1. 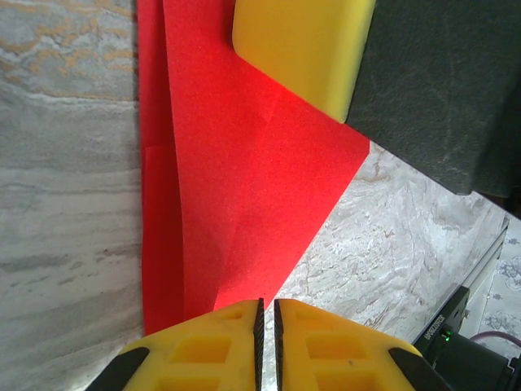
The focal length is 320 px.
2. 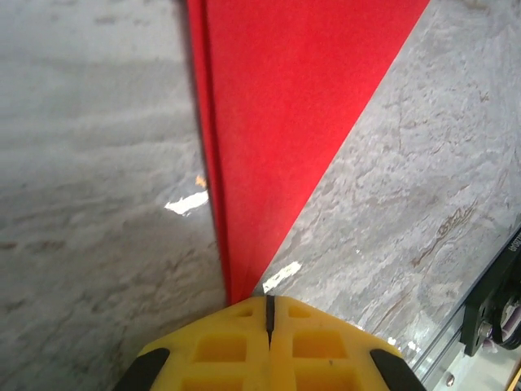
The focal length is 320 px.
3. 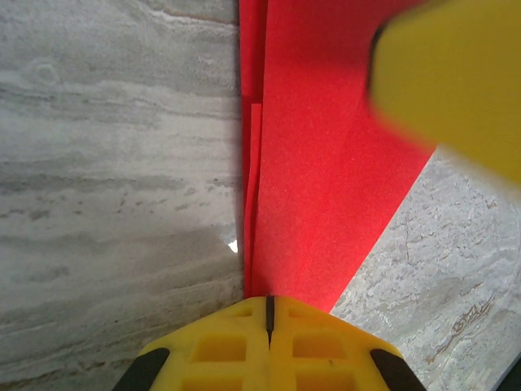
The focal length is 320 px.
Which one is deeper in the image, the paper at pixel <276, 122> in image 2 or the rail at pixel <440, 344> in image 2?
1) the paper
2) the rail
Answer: 2
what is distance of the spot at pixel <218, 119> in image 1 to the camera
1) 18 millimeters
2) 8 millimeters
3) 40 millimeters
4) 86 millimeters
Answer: 4
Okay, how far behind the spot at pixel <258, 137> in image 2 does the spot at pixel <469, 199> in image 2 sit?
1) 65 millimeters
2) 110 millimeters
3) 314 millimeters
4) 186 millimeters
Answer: 2
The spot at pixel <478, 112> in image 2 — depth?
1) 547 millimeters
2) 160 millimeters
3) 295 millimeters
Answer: 2
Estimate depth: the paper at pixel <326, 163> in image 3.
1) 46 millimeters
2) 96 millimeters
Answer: 2
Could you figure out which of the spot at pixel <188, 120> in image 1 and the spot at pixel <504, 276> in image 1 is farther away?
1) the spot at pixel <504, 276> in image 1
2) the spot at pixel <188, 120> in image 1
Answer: 1
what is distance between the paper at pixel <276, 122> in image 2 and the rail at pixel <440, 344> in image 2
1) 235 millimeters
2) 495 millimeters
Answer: 1
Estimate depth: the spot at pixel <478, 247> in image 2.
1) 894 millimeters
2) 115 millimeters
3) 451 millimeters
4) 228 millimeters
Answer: 4
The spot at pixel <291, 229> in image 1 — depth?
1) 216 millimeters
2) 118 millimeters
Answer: 2
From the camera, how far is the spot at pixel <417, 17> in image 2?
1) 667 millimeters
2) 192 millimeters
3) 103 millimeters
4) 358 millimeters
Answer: 3
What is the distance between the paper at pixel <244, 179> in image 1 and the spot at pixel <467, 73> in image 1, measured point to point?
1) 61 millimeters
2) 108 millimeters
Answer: 1
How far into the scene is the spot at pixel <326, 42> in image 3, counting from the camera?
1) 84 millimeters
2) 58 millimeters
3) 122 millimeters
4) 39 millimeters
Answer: 1
